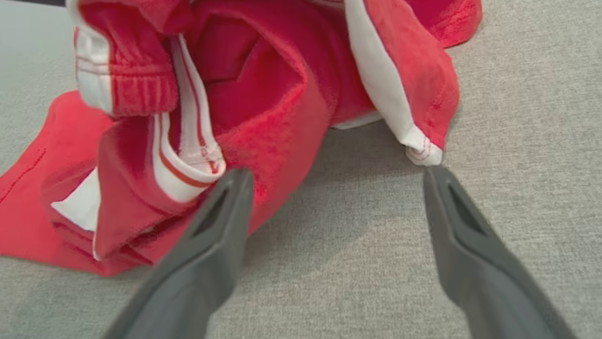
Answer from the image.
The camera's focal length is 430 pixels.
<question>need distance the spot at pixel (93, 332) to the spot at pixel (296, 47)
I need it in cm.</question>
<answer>17.3cm</answer>
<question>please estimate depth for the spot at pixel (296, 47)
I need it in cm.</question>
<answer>15.3cm</answer>
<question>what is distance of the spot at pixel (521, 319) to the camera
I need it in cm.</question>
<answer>6.8cm</answer>
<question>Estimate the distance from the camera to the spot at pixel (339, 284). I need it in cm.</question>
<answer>19.0cm</answer>
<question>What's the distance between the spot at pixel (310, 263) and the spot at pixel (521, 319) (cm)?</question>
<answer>13.7cm</answer>
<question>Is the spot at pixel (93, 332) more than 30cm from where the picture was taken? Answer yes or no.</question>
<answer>no</answer>
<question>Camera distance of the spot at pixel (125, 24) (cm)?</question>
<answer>14.0cm</answer>
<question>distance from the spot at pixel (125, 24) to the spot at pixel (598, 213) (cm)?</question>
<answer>19.7cm</answer>
